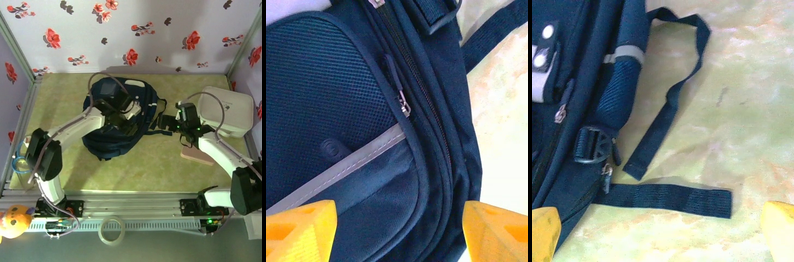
Operator: What forward advance puts the fingertips level with the loose strap at (x=668, y=198)? [metres]
Robot: I'd say 0.090 m.
Operator: Work out how far the gripper fingertips are from the dark buckle at (x=591, y=147). [metres]
Robot: Around 0.115 m to the dark buckle at (x=591, y=147).
Operator: Looking at the image, does the loose strap at (x=668, y=198) sit to the right of the end effector? (yes/no)
Robot: Yes.
